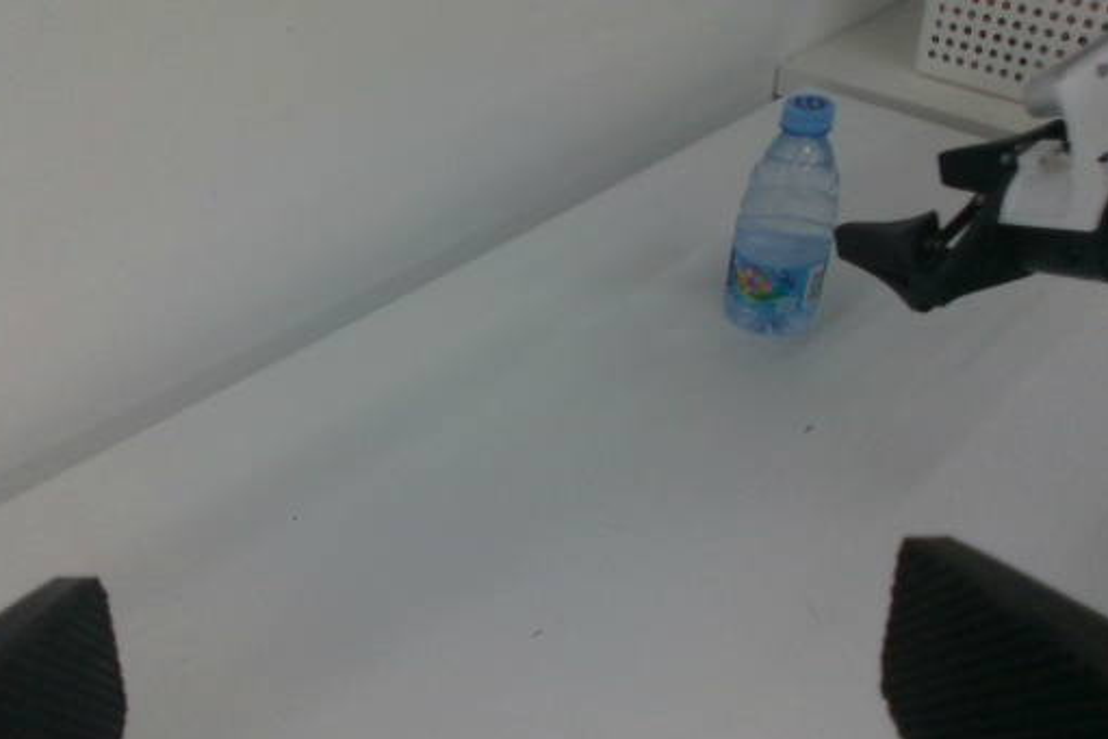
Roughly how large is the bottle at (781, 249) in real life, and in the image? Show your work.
True size ≈ 15.9 cm
Edge pixels: (767, 335), (807, 93)
Size in the image = √((807 - 767)² + (335 - 93)²) = 245 px
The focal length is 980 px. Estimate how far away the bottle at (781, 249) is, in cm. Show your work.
Depth = focal length · true size / size in the image = 980 · 15.9 / 245 = 63.6 cm
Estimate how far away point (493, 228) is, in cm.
85.0
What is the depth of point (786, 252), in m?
0.658
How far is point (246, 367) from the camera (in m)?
0.753
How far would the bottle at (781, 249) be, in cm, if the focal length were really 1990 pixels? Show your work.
Depth = focal length · true size / size in the image = 1990 · 15.9 / 245 = 129.1 cm
